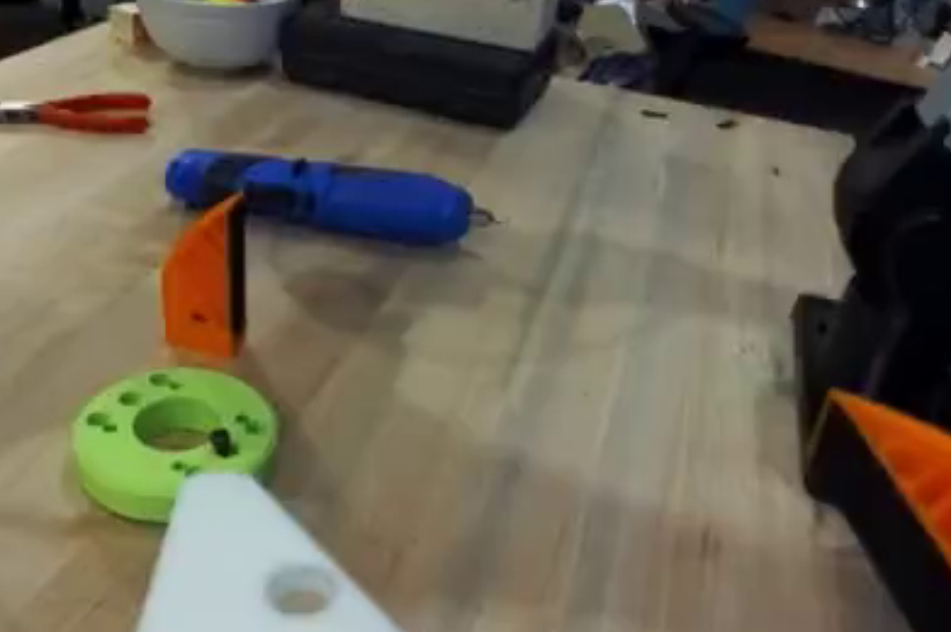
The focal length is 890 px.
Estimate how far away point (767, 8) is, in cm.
185.2
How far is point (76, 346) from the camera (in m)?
0.47
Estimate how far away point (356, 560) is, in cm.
36.7
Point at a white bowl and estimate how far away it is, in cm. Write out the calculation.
Location: (220, 37)
Edge pixels: (142, 17), (283, 17)
Apparent size = 283 - 142 = 141 px
True size: about 12.6 cm
Distance = focal length * true size / apparent size = 890 * 12.6 / 141 = 79.5 cm
